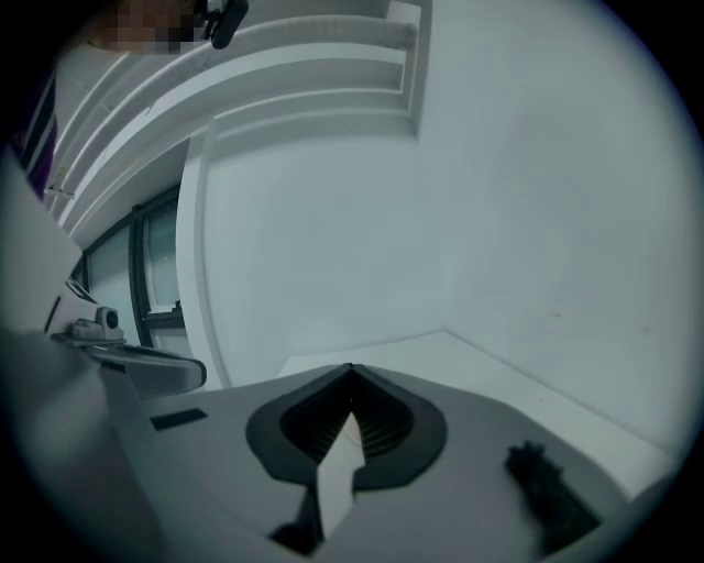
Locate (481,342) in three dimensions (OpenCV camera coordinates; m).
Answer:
(0.396, 0.189, 0.421)

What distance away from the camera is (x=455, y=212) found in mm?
473

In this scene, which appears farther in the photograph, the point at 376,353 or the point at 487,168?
the point at 376,353

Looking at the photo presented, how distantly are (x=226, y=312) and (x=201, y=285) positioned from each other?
148 mm

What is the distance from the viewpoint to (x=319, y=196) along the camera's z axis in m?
0.548

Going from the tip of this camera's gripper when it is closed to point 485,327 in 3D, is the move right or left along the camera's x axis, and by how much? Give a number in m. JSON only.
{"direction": "right", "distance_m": 0.398}

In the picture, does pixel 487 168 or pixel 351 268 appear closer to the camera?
pixel 487 168

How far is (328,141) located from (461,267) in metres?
0.687

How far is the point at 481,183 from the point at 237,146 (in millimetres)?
909

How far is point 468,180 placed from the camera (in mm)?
387

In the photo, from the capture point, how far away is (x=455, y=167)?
418 millimetres

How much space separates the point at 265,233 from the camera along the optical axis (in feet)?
1.766

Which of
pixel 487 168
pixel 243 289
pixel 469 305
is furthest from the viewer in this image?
pixel 243 289

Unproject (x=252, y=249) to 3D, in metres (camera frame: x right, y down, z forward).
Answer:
(-0.360, -0.116, 0.537)

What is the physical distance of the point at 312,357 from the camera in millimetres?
539

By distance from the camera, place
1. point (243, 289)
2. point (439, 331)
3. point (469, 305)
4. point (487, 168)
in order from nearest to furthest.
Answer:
1. point (487, 168)
2. point (469, 305)
3. point (243, 289)
4. point (439, 331)

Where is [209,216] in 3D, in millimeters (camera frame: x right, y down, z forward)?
(-570, -260, 514)

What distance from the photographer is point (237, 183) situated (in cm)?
51.6

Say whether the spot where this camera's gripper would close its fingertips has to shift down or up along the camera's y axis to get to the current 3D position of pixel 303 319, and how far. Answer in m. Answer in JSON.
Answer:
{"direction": "down", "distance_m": 0.082}

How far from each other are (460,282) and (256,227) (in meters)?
0.737

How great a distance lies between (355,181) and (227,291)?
2.071 ft

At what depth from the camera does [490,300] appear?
1.262 ft

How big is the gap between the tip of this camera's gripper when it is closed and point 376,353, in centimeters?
46.4

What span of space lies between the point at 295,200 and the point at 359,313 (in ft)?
1.529

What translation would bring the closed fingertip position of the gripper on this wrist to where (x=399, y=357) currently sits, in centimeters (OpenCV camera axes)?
(15.1, 18.2, 36.6)

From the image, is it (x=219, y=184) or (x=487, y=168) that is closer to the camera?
(x=487, y=168)

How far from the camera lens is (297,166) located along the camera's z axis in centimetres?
53.5
